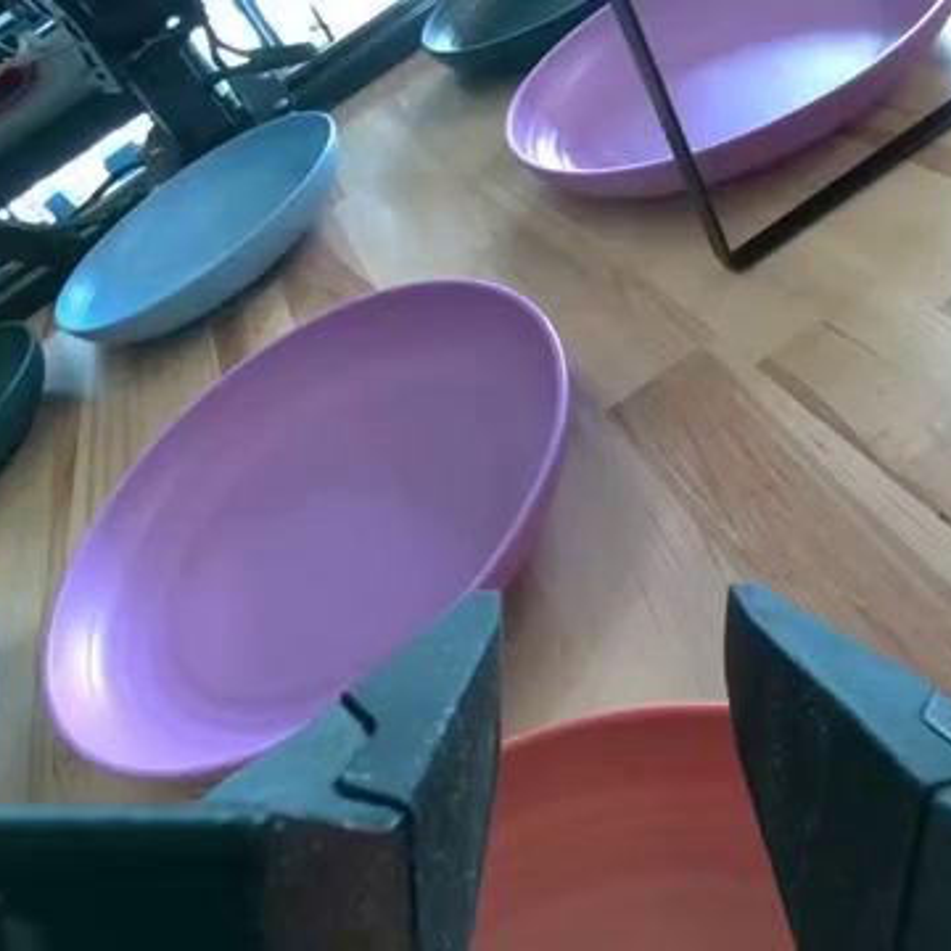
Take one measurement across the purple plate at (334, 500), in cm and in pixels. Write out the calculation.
Physical span ~ 19.0 cm
Edge pixels: (48, 700), (558, 345)
Apparent span = sqrt((558 - 48)**2 + (700 - 345)**2) = 621 px
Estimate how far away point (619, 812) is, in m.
0.174
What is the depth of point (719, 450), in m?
0.246
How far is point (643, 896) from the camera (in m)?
0.171
